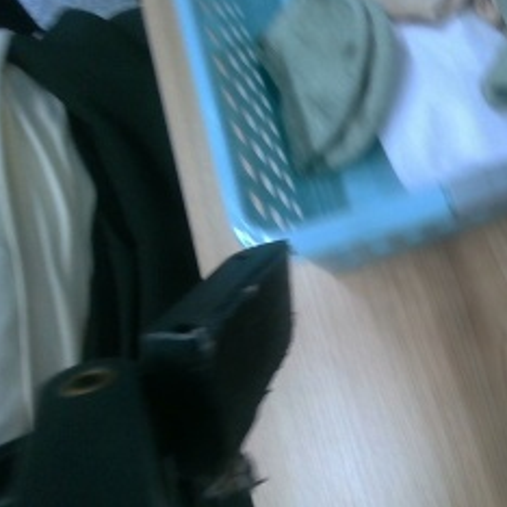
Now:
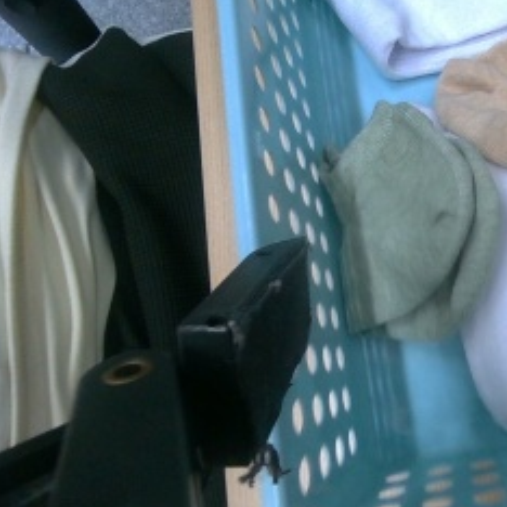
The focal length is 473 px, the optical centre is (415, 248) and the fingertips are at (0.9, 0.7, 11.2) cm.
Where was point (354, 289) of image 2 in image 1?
[294, 134]
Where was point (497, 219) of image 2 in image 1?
[393, 48]
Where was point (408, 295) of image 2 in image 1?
[333, 116]
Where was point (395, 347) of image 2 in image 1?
[335, 179]
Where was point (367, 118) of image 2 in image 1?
out of view
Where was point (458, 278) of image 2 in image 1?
[368, 91]
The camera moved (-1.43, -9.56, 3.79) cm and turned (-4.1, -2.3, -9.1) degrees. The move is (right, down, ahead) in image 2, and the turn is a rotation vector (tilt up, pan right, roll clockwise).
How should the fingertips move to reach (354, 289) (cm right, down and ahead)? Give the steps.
Match in image 1: (294, 134)
Lens distortion: small
Without the rotation = (294, 134) rotated by (4.1, 2.3, 9.1) degrees = (334, 82)
Parallax in y = 82 − 289 = -207 px
Pixels from centre = 82 − 248 = -166 px
Depth = (focal length × move down − pixels from centre × move ahead) ÷ parallax = (473 × (-9.56) − (-166) × 3.79) ÷ (-207) = (-4521.88 − (-629.14)) ÷ (-207) = -3892.74 ÷ (-207) = 18.8 cm
Right of the camera = (x − centre x) × depth ÷ focal length = (354 − 415) × 18.8 ÷ 473 = -2.4 cm
Down from the camera = (y − centre y) × depth ÷ focal length = (289 − 248) × 18.8 ÷ 473 = 1.6 cm
From the fingertips = (right, down, depth) − fingertips = (-2.4, 1.6, 18.8) − (0.9, 0.7, 11.2) = (-3.3, 0.9, 7.6) cm
Between the fingers? no
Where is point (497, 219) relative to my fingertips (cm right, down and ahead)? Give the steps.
Match in image 1: (393, 48)
Lens distortion: small
Without the rotation = (393, 48) rotated by (4.1, 2.3, 9.1) degrees = (447, 7)
Parallax in y = 7 − 219 = -212 px
Pixels from centre = 7 − 248 = -241 px
Depth = (focal length × move down − pixels from centre × move ahead) ÷ parallax = (473 × (-9.56) − (-241) × 3.79) ÷ (-212) = (-4521.88 − (-913.39)) ÷ (-212) = -3608.49 ÷ (-212) = 17.0 cm
Right of the camera = (x − centre x) × depth ÷ focal length = (497 − 415) × 17.0 ÷ 473 = 2.9 cm
Down from the camera = (y − centre y) × depth ÷ focal length = (219 − 248) × 17.0 ÷ 473 = -1.0 cm
From the fingertips = (right, down, depth) − fingertips = (2.9, -1.0, 17.0) − (0.9, 0.7, 11.2) = (2.0, -1.7, 5.8) cm
Between the fingers? no
